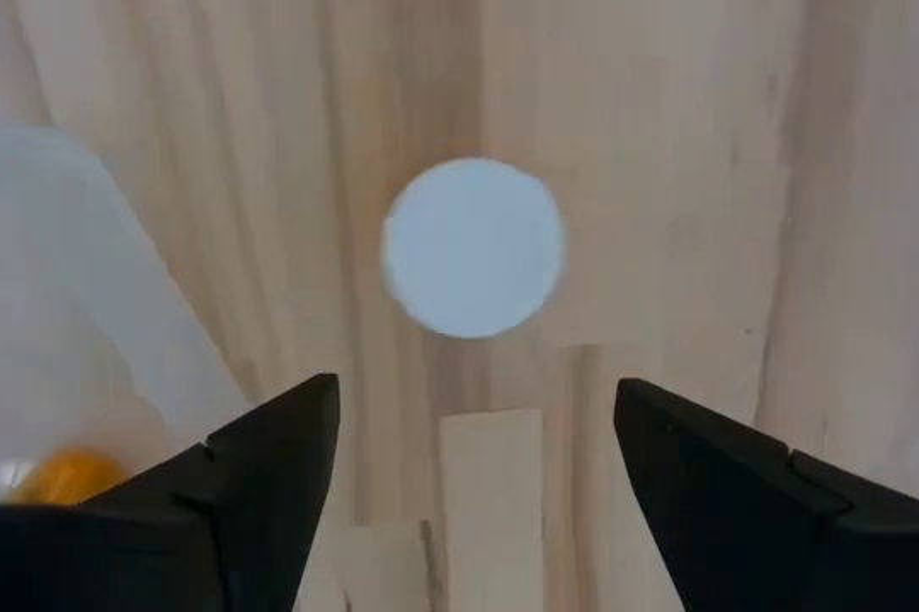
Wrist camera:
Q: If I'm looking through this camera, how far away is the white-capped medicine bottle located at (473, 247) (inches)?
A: about 5.6 inches
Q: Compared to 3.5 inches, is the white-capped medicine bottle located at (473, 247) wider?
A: no
